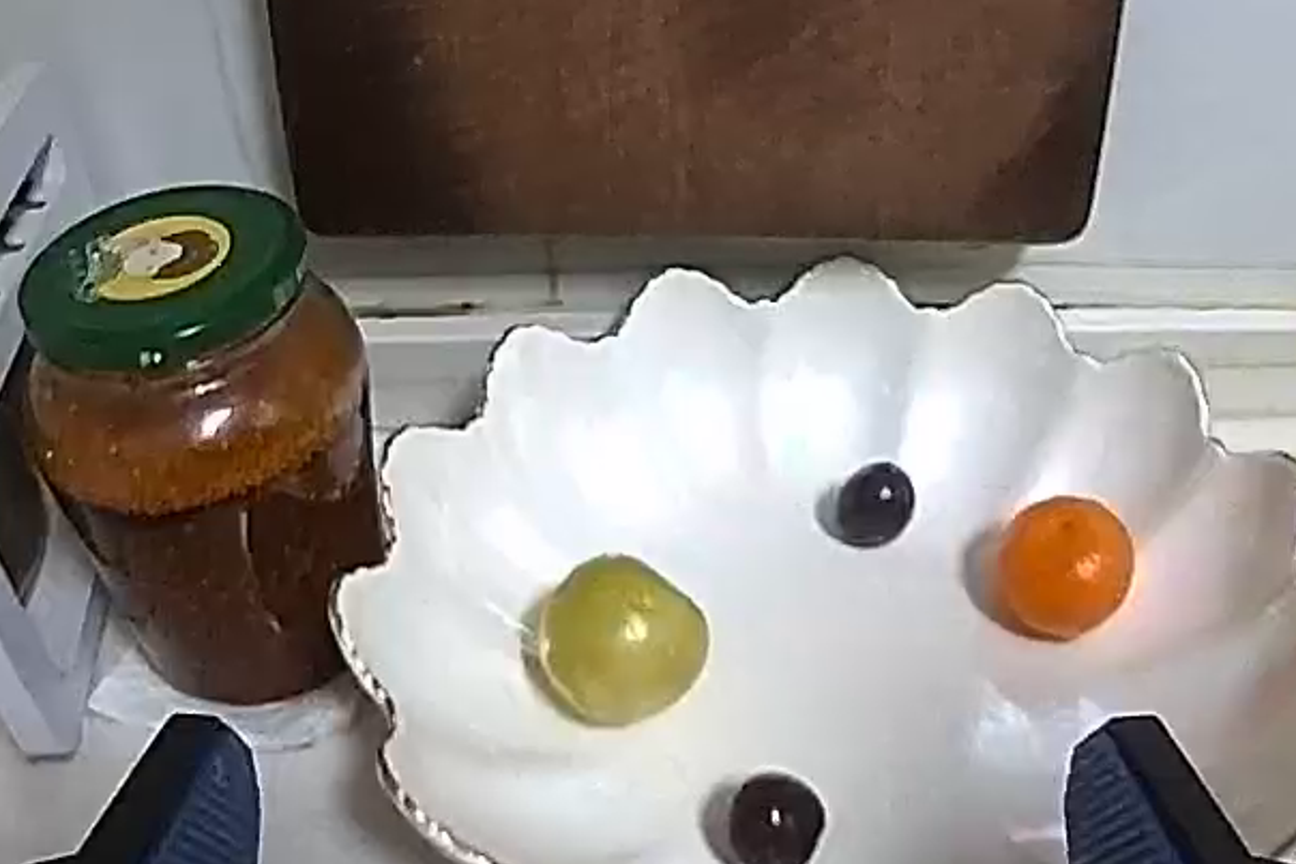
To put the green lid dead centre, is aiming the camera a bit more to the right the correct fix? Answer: no
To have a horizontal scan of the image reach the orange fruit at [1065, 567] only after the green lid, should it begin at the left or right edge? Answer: left
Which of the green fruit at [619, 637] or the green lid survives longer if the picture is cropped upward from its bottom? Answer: the green lid
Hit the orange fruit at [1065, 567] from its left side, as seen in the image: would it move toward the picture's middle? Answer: no
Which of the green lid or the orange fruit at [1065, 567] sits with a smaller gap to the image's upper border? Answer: the green lid
